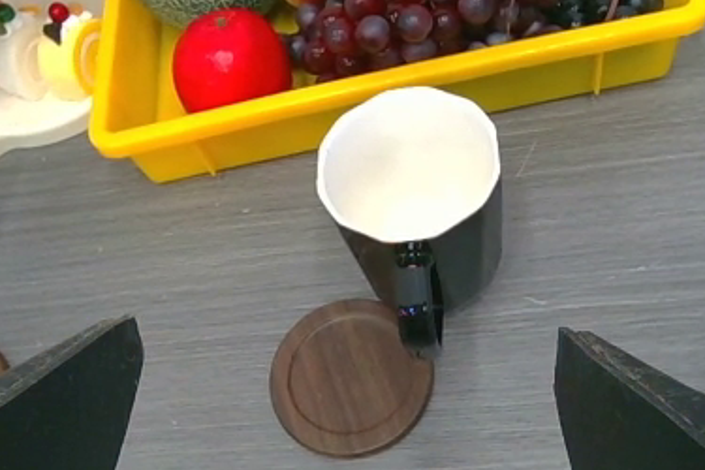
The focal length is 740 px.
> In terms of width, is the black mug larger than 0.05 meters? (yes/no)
yes
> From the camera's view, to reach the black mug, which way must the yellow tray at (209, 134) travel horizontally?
right
